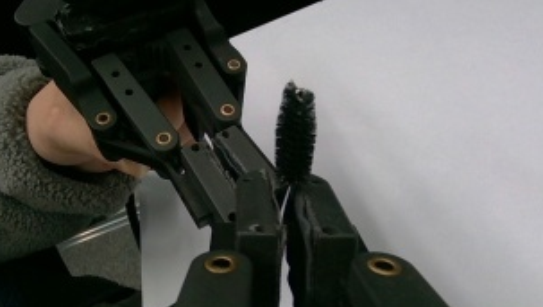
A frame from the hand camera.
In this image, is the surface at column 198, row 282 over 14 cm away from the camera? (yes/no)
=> no
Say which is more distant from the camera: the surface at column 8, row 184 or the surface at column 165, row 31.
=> the surface at column 8, row 184
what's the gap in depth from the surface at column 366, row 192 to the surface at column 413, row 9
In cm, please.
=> 15.4 cm
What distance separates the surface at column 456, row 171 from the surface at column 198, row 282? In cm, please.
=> 22.8 cm
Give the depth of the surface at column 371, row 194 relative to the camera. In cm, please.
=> 25.8 cm
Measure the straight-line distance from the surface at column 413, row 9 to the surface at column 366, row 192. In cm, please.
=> 24.4 cm
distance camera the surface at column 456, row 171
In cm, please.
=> 25.3 cm
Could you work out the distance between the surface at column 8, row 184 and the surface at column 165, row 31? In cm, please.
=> 13.4 cm
